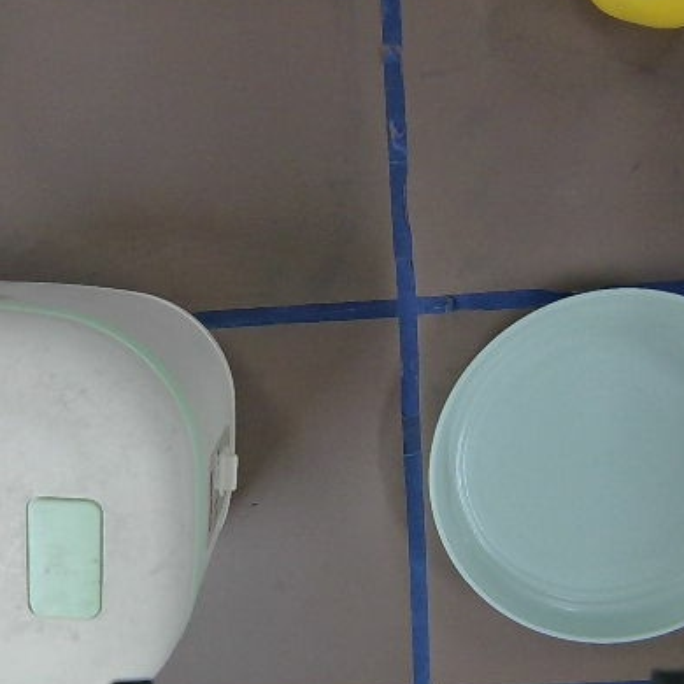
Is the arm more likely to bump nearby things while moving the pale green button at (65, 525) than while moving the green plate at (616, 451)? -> No
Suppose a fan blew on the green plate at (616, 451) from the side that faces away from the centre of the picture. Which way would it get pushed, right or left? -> Left
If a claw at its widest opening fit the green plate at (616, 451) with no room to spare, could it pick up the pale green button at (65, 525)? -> Yes
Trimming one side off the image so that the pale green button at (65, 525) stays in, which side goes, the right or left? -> Right
